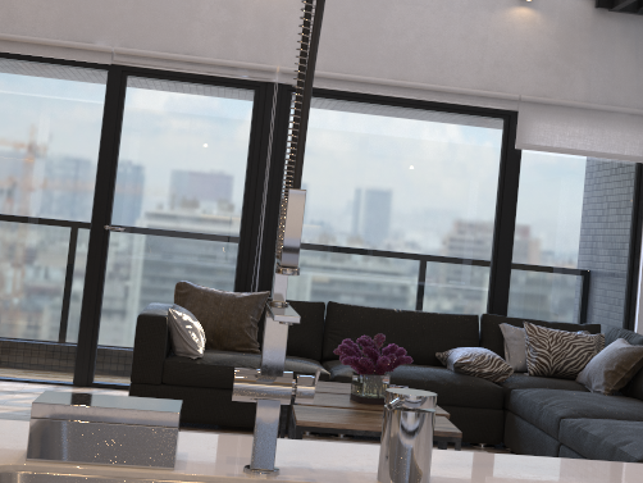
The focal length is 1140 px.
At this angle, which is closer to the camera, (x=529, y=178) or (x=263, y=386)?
(x=263, y=386)

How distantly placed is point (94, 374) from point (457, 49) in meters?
3.15

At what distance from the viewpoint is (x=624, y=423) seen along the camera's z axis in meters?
5.04

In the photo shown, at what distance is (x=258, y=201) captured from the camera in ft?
24.2

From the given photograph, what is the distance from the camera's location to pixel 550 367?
6607 millimetres

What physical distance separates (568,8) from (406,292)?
7.25 ft

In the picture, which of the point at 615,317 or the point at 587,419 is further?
the point at 615,317

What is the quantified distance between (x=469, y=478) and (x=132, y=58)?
233 inches

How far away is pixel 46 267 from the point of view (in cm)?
731

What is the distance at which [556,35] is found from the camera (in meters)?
7.52

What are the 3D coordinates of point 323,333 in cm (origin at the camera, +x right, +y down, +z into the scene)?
(2, 56, 699)

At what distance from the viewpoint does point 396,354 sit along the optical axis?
5116 mm

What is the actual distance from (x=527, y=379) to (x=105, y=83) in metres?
3.24

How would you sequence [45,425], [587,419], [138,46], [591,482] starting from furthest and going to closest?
[138,46] > [587,419] > [591,482] > [45,425]

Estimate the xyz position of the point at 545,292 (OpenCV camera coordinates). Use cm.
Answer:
(151, 35, 761)

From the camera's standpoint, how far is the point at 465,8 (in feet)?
24.5

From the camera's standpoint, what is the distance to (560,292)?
762 centimetres

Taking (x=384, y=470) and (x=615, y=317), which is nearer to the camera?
(x=384, y=470)

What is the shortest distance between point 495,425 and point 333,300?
1641 mm

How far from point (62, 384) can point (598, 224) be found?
3.66 m

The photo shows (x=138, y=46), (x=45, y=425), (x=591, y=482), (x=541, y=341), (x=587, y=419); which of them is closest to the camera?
(x=45, y=425)

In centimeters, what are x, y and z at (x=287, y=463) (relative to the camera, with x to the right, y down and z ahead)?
(-5, 33, 174)

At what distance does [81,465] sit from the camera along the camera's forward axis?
63.1 inches
